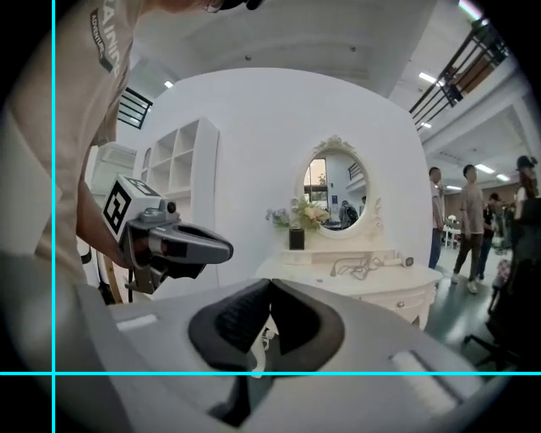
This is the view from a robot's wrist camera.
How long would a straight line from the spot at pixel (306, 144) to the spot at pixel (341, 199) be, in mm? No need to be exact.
487
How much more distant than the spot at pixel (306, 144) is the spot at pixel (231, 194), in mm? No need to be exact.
170
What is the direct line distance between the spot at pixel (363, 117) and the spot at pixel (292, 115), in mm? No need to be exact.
585
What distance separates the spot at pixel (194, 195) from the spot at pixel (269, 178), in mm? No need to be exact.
577
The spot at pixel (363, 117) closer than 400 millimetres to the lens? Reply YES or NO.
NO
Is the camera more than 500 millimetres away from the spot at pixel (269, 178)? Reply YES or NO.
YES
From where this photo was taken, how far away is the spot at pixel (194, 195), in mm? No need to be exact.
869
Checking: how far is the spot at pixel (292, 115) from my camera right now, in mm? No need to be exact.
899
